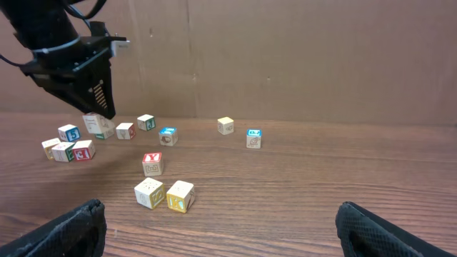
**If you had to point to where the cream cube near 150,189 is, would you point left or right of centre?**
left

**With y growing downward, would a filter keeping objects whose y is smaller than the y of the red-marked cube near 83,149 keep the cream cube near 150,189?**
no

